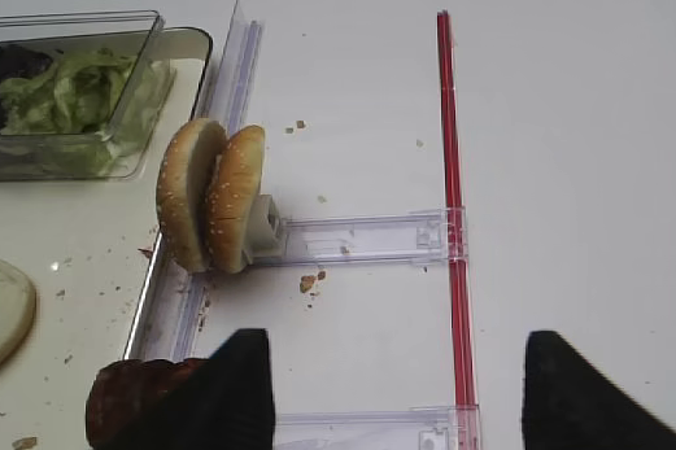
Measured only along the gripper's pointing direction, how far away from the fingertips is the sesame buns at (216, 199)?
0.213 metres
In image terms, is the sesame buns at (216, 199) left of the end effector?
yep
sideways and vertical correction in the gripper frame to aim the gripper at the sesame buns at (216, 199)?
left 0.095 metres / down 0.046 metres
